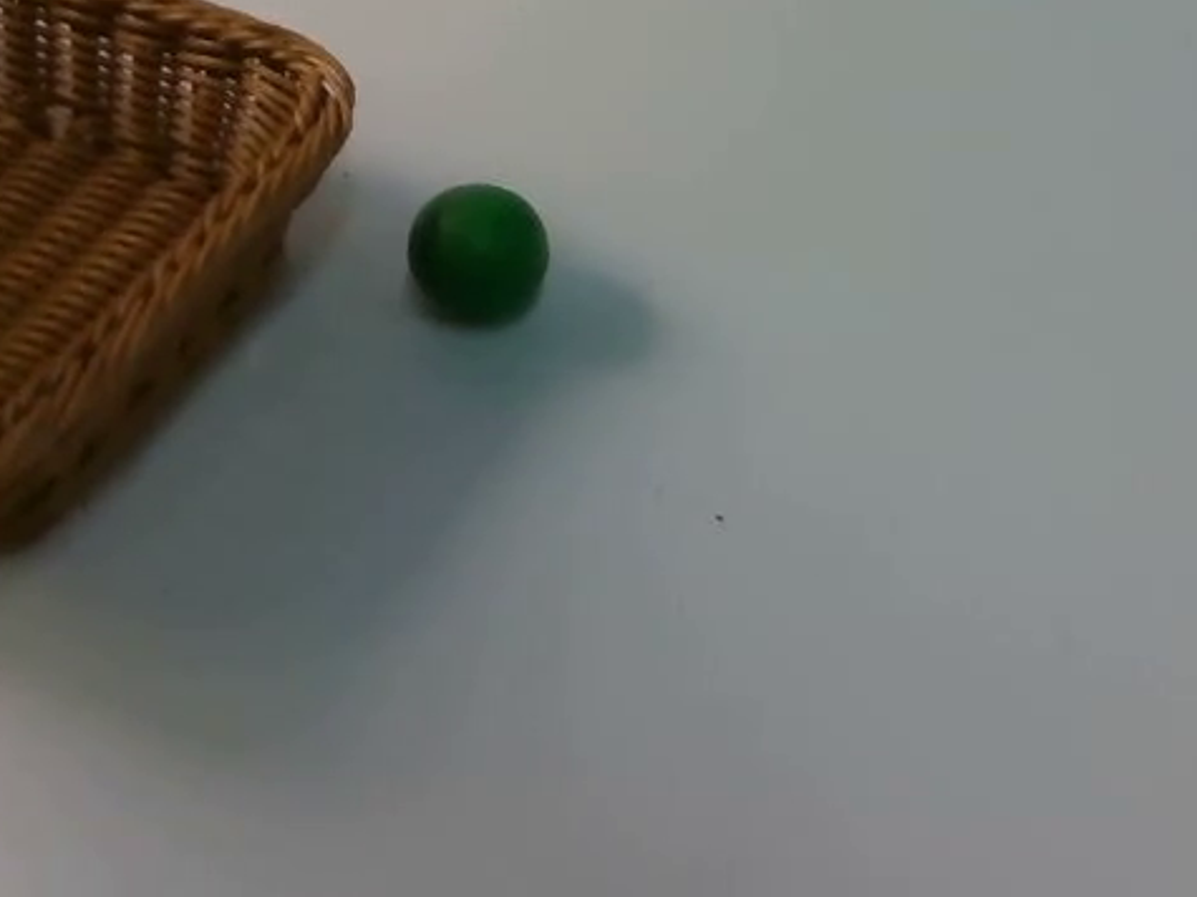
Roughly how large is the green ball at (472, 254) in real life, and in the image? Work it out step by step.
Actual size ≈ 4.3 cm
Endpoints: (409, 254), (548, 254)
Size in the image = 548 - 409 = 139 px
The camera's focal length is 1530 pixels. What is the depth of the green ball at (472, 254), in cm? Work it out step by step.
Distance = focal length × actual size / size in the image = 1530 × 4.3 / 139 = 47.3 cm
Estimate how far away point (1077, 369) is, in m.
0.508
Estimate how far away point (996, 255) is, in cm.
54.0
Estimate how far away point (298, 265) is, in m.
0.515
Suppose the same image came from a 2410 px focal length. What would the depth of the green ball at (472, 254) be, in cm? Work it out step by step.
Distance = focal length × actual size / size in the image = 2410 × 4.3 / 139 = 74.6 cm
